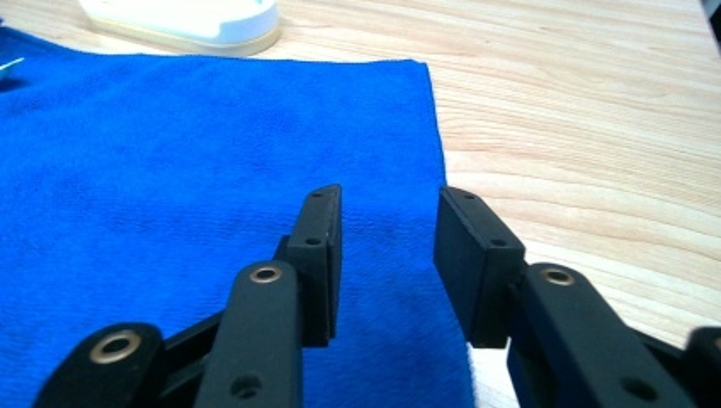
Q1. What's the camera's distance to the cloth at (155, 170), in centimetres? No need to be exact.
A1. It's 18 centimetres away.

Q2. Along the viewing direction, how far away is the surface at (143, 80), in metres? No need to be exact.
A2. About 0.23 metres.

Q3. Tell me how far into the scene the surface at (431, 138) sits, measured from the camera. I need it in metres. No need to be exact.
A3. The surface at (431, 138) sits about 0.20 metres away.

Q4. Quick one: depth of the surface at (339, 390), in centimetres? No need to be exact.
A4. 11 centimetres, roughly.

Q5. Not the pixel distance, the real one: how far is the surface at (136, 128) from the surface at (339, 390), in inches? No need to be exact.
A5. It's about 7 inches.

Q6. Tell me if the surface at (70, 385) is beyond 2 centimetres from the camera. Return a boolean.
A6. True

